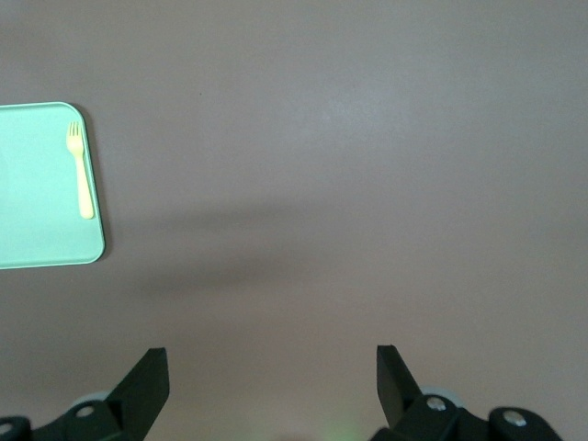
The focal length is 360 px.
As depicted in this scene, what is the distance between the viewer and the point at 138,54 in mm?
553

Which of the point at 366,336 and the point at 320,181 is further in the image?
the point at 366,336

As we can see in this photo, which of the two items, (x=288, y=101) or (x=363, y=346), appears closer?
(x=288, y=101)

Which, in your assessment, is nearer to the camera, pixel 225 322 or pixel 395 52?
pixel 395 52

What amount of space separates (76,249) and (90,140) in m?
0.19

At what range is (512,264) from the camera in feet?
2.00

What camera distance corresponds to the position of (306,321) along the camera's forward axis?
0.63 metres

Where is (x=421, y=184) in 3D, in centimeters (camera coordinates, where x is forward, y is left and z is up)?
(58.8, -20.7, 6.3)

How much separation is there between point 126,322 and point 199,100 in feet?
1.34

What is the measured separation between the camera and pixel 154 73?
558 mm

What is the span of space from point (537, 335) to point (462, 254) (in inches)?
8.35

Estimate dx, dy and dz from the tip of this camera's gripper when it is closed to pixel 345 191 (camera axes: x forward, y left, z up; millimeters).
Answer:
(427, -93, 110)

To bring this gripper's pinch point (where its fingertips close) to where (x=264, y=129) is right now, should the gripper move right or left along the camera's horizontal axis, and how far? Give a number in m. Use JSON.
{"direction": "left", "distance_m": 0.041}

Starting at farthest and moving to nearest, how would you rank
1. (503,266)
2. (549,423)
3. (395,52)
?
(549,423)
(503,266)
(395,52)

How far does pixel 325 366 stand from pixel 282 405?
0.11 meters

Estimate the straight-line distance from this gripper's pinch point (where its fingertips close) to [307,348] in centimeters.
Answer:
50.7

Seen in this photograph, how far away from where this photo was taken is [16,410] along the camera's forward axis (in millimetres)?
664

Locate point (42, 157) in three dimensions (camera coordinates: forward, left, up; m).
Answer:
(0.577, 0.415, 0.106)

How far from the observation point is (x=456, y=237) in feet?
1.98

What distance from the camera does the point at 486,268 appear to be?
613 mm

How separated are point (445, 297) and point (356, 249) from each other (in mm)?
180

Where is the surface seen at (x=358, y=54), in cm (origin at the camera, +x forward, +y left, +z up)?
(55.3, -9.8, 26.2)

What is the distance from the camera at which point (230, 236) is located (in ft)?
1.99

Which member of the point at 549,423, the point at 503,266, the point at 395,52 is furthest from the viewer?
the point at 549,423

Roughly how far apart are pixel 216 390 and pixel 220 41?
60.3 centimetres

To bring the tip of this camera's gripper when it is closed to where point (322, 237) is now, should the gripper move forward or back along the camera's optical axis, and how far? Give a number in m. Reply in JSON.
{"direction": "forward", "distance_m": 0.441}

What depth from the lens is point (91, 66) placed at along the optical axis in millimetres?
556
